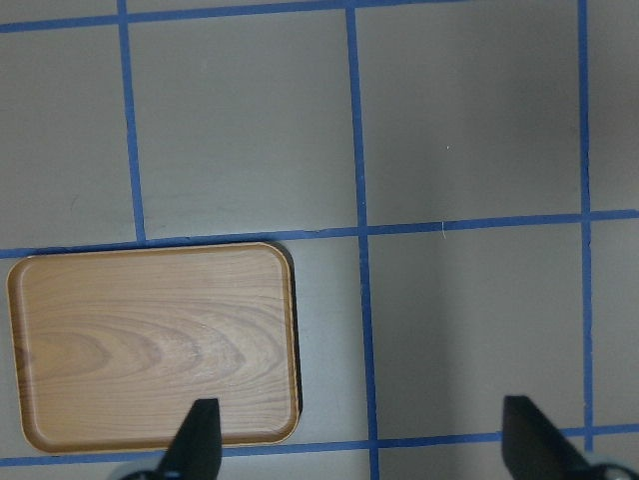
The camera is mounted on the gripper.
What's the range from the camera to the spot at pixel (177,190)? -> 50.3cm
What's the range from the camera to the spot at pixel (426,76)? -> 49.3cm
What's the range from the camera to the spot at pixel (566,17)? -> 48.7cm
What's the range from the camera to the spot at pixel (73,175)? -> 50.3cm
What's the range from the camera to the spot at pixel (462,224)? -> 50.3cm
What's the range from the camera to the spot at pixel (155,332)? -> 51.2cm
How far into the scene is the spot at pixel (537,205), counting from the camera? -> 50.1cm
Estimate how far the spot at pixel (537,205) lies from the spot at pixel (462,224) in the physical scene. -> 8.3cm
